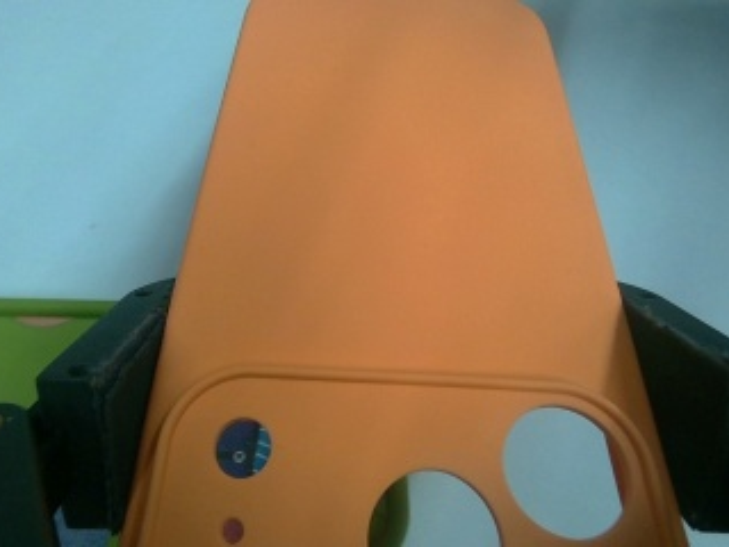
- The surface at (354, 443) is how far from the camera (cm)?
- The camera is 6.3 cm from the surface at (354, 443).
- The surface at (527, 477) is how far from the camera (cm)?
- The camera is 15.6 cm from the surface at (527, 477).
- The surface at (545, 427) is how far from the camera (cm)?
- The camera is 16.4 cm from the surface at (545, 427).
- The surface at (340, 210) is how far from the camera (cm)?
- The camera is 8.1 cm from the surface at (340, 210).
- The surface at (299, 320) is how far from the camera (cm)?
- The camera is 7.1 cm from the surface at (299, 320).
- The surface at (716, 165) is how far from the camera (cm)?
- The camera is 22.6 cm from the surface at (716, 165).
